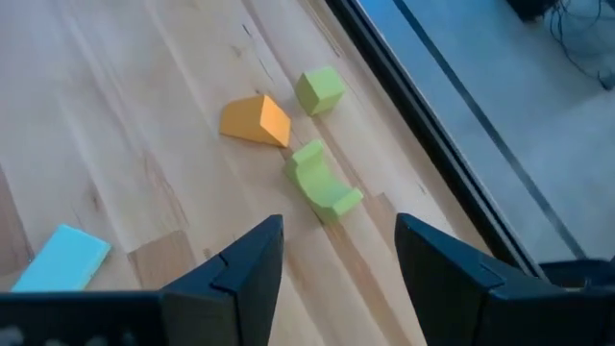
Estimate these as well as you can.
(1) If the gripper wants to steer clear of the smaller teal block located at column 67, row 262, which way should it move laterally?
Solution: right
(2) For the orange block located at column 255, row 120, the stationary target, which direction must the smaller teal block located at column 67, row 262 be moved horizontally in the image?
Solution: right
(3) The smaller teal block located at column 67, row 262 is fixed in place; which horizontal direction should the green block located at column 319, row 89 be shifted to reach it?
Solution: left
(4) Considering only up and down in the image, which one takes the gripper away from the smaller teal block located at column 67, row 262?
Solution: up
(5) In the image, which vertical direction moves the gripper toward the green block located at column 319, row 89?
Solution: up
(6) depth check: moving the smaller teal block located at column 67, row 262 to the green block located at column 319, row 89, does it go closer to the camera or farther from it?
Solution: farther
